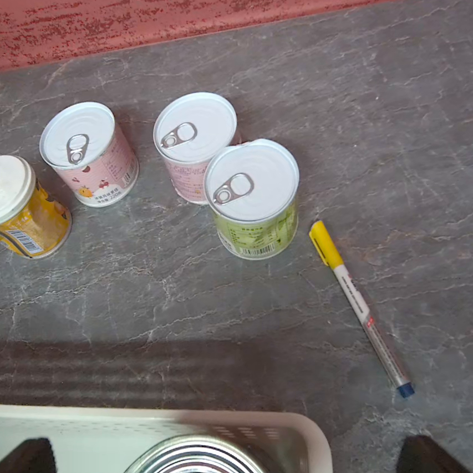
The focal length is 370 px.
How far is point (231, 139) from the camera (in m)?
0.317
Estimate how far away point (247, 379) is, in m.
0.288
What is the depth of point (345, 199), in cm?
34.1
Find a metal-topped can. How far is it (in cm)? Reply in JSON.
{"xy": [253, 174], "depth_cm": 29.6}
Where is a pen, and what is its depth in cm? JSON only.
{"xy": [320, 237], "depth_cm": 31.8}
